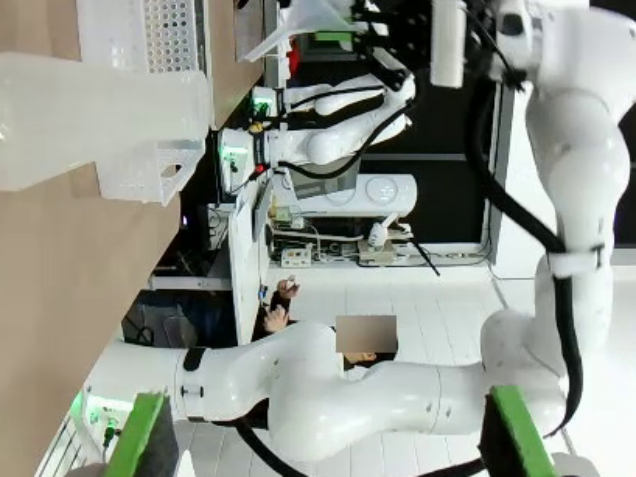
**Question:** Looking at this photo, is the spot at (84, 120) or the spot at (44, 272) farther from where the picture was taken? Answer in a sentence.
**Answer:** The spot at (44, 272) is more distant.

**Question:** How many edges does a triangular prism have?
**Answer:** A triangular prism has nine edges.

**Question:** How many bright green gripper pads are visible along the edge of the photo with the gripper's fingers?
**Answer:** Two green pads.

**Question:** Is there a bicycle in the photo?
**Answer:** No, there isn't.

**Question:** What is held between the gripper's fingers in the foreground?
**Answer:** Nothing appears to be held between them.

